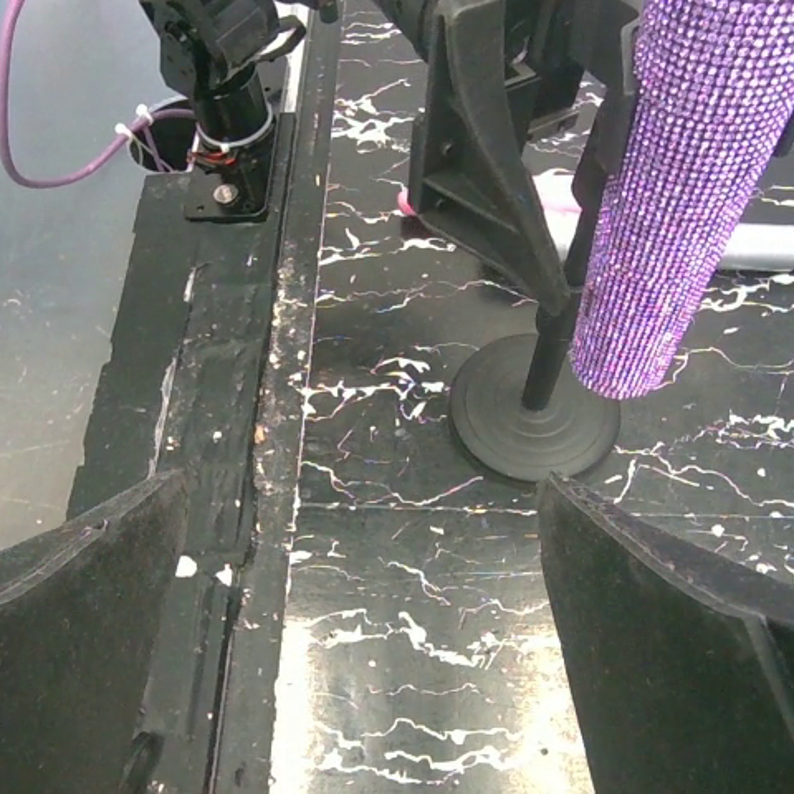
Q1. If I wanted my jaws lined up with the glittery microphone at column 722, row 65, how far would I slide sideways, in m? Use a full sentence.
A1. The sideways correction needed to align the end effector with the glittery microphone at column 722, row 65 is 0.079 meters to the right.

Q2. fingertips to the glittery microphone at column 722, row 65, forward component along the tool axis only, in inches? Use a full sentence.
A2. The forward distance from the fingertips along the approach axis to the glittery microphone at column 722, row 65 is 2.6 inches.

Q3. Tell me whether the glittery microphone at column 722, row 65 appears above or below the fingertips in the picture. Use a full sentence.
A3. The glittery microphone at column 722, row 65 appears above the fingertips in the picture.

